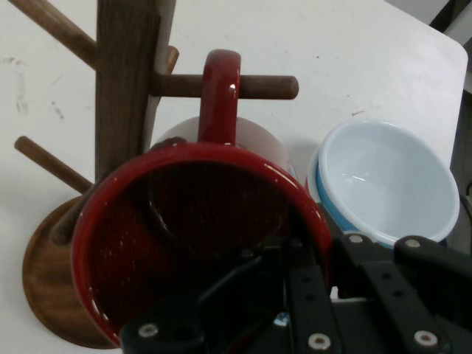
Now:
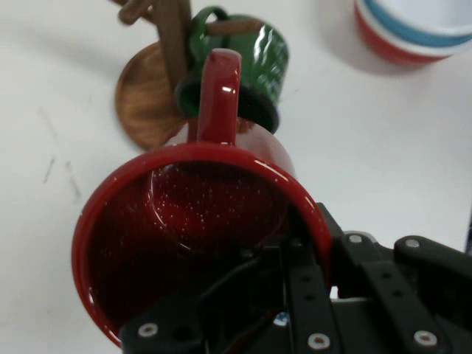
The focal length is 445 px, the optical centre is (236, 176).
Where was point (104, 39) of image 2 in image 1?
[29, 173]
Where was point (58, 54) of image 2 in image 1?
out of view
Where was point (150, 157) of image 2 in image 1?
moved
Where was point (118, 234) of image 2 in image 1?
moved
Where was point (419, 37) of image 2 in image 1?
hidden
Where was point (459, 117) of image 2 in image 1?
hidden
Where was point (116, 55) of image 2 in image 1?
[39, 194]
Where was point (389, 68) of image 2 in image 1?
hidden
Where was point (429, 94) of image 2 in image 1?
hidden
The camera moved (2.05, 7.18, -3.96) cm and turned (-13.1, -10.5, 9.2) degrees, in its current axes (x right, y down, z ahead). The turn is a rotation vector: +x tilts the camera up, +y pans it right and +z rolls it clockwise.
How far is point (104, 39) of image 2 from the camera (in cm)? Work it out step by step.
Match in image 1: (29, 173)
Lens distortion: small
Corrected for the turn = (29, 173) rotated by (13.1, 10.5, -9.2) degrees = (112, 99)
Disparity in y = 99 - 39 = 60 px
Pixels from centre = 99 - 176 = -77 px
Depth = (focal length * move down - pixels from centre * move ahead) / disparity = (445 * 7.18 - (-77) * (-3.96)) / 60 = (3195.1 - 304.92) / 60 = 2890.18 / 60 = 48.2 cm
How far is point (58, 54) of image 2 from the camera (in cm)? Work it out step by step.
Match in image 1: out of view, so can't triangulate
Depth ≈ 48.0 cm
